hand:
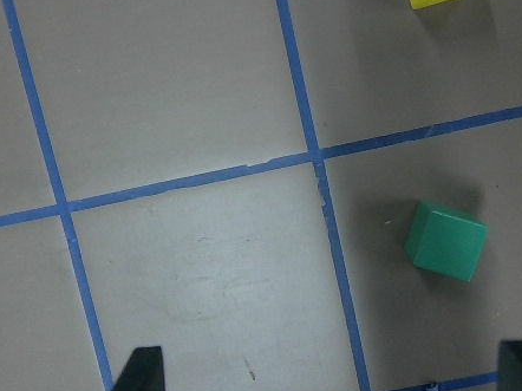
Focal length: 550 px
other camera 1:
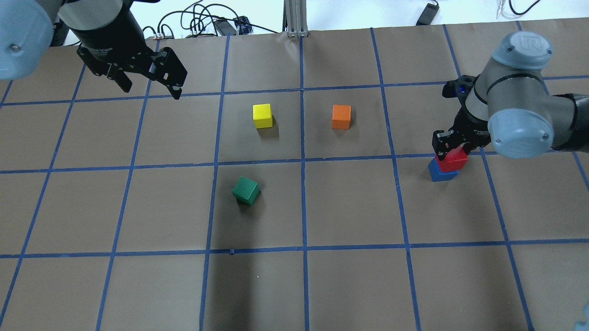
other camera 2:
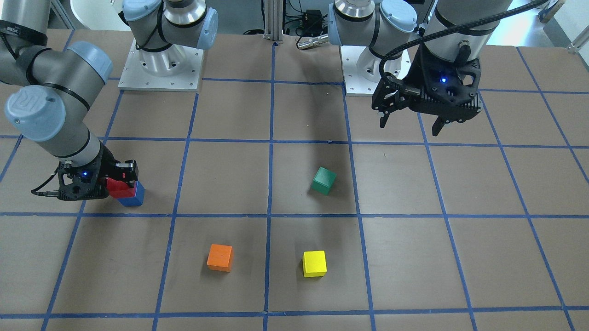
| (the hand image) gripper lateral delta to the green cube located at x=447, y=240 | right by 12.2cm |
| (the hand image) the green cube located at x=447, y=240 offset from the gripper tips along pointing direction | 29.1cm |
